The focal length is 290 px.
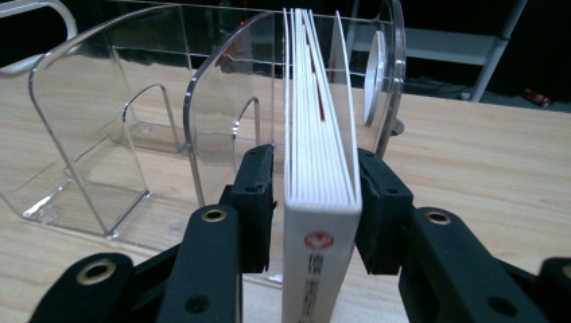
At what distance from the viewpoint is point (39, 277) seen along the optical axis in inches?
7.31

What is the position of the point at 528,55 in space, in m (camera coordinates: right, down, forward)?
(1.362, -0.590, 1.626)

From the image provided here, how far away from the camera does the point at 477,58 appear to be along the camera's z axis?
1.492 m

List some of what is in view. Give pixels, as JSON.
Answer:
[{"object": "book", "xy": [319, 168]}]

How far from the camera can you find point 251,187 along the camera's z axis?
0.078m

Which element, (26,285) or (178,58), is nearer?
(26,285)

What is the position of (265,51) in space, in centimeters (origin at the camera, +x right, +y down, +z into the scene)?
(-1.4, -8.2, 21.8)

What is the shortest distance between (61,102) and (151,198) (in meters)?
0.105

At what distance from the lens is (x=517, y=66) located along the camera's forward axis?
5.455 feet

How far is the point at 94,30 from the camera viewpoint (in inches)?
6.37

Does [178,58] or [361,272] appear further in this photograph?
[178,58]

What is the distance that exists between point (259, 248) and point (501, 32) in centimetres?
182.1

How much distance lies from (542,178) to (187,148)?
311 millimetres

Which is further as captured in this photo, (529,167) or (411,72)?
(411,72)

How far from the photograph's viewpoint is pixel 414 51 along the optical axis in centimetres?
152.1

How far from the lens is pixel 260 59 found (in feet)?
0.694

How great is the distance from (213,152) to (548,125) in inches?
15.26

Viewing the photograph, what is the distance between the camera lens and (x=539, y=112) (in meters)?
0.358
